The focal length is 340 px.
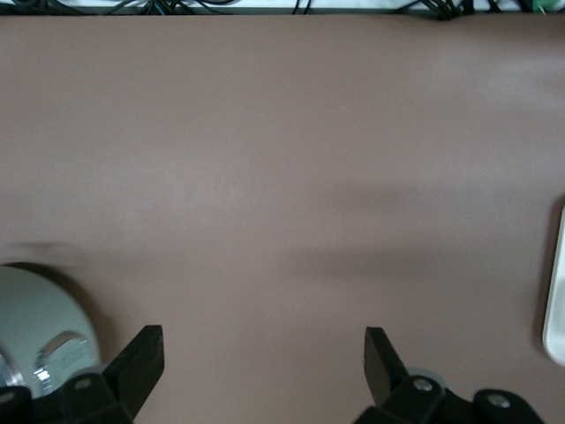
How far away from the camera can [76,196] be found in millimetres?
442

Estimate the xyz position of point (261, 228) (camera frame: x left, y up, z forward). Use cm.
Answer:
(3.0, -1.6, 44.0)

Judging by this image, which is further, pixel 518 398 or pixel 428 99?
pixel 428 99

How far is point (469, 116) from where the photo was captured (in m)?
0.426

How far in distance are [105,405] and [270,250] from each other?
352mm

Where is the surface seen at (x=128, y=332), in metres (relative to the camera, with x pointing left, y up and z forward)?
(0.209, -0.155, 0.453)

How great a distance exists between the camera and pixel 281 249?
0.441 meters

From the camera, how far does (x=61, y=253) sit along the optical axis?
17.61 inches

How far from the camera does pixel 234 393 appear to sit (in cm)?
45.4

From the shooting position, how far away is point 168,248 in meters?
0.444

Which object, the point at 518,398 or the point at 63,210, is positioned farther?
the point at 63,210

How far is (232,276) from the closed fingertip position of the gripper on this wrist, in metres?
0.287

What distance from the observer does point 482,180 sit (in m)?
0.430

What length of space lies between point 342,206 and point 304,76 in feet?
0.557

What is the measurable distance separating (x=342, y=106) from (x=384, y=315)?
0.897 feet

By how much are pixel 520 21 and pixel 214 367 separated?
23.04 inches

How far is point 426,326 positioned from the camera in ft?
1.453

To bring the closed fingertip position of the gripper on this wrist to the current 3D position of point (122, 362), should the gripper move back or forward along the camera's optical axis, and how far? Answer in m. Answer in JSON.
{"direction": "back", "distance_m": 0.046}

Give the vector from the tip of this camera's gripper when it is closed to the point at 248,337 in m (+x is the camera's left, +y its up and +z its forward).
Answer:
(0.038, -0.098, 0.285)

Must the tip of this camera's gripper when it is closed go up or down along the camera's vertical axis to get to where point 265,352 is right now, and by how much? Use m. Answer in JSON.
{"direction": "down", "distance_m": 0.118}

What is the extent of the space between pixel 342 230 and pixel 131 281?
0.926 feet

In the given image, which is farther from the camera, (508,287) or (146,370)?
(508,287)

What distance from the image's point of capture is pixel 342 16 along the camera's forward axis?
1.386 ft

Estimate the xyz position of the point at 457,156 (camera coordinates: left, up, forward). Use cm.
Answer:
(-21.8, 7.4, 42.9)

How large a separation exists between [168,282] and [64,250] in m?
0.144

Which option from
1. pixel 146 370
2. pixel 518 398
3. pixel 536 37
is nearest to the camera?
pixel 518 398

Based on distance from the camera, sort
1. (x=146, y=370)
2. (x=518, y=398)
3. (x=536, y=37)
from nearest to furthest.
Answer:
1. (x=518, y=398)
2. (x=146, y=370)
3. (x=536, y=37)
